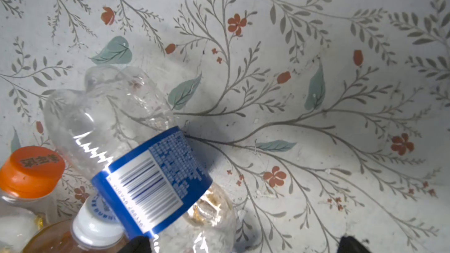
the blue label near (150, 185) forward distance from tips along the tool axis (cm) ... 2.1
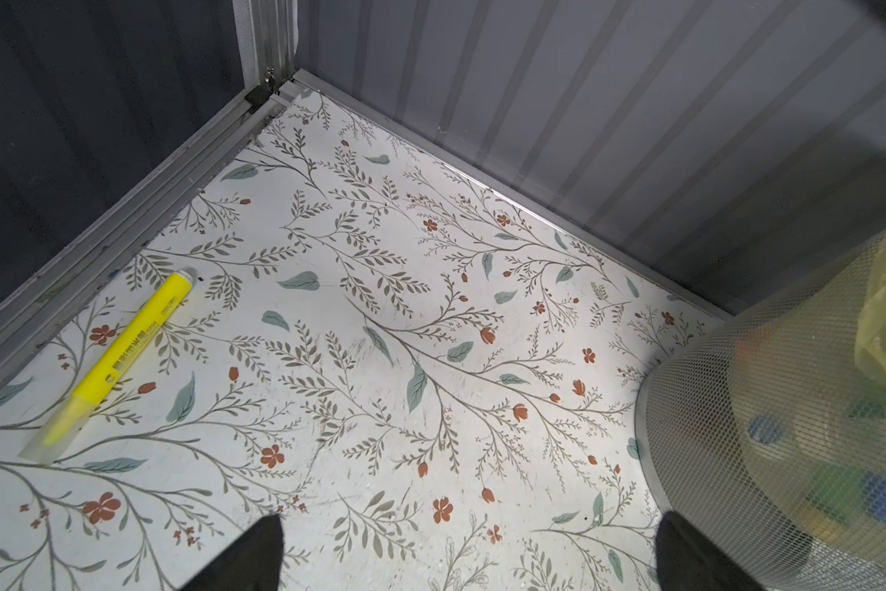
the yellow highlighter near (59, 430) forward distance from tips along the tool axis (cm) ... 10.7
